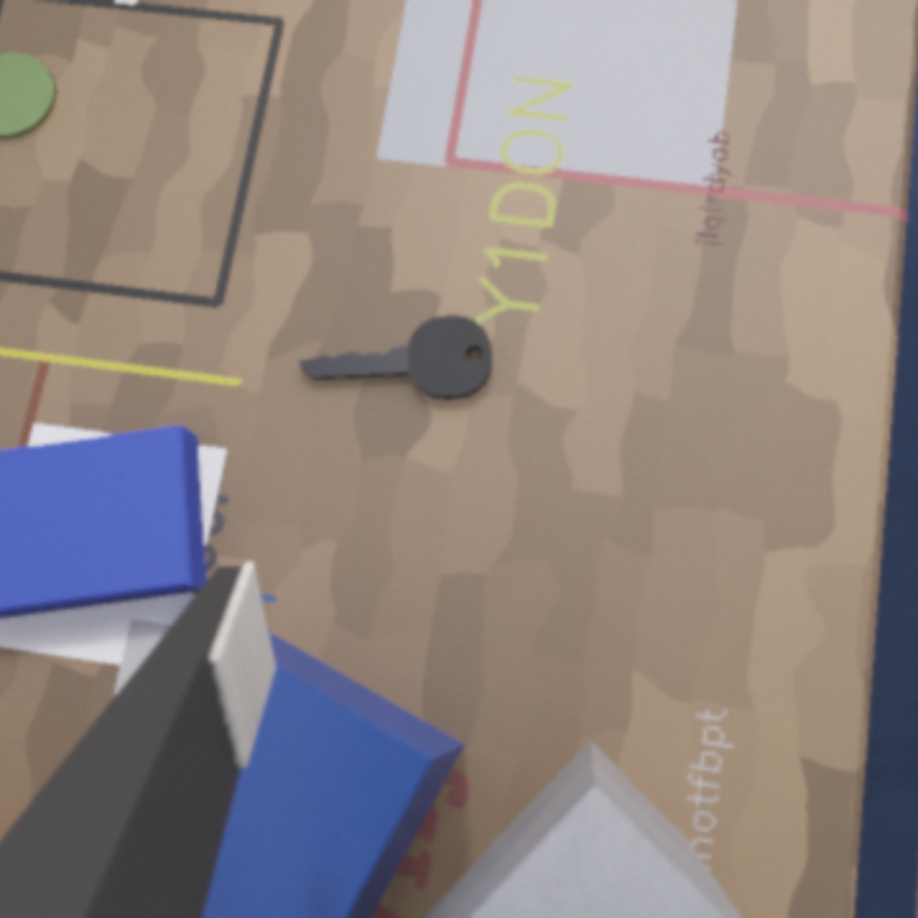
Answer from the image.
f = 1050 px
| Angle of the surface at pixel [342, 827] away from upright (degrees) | 90 |
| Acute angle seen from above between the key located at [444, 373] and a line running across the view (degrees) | 1 |
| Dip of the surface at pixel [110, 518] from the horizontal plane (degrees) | 0 |
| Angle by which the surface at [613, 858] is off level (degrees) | 0 |
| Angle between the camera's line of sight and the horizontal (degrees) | 76 |
